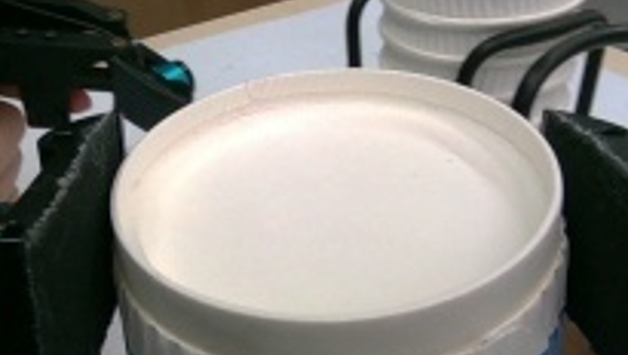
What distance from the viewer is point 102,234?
0.093m

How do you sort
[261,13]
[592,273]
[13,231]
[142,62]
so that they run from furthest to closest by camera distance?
[261,13]
[142,62]
[592,273]
[13,231]

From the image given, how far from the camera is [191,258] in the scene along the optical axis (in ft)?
0.273

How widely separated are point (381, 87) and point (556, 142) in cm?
3.0

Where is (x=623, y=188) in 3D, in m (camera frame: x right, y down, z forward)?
(0.039, 0.001, 0.087)

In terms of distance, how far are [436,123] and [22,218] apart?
63mm

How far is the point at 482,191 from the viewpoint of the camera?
0.305 feet

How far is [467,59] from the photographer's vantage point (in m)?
0.236

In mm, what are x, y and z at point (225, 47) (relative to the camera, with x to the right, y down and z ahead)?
(-78, -113, 580)

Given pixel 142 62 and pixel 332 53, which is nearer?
pixel 142 62

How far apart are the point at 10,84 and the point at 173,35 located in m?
0.397

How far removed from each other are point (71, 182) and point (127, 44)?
17.3 cm

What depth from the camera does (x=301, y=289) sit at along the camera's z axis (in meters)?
0.079

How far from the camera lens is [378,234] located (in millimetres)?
87

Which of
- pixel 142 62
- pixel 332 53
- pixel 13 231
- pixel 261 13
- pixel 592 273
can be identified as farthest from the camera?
pixel 261 13

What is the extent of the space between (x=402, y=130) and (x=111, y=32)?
178 mm

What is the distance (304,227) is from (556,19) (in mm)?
186

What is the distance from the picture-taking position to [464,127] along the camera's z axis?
105 millimetres

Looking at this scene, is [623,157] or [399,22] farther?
[399,22]

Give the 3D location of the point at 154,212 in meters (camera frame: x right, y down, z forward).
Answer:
(-0.022, 0.005, 0.091)

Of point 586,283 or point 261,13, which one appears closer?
point 586,283

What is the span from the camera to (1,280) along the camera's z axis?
0.232 feet

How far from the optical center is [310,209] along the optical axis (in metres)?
0.091
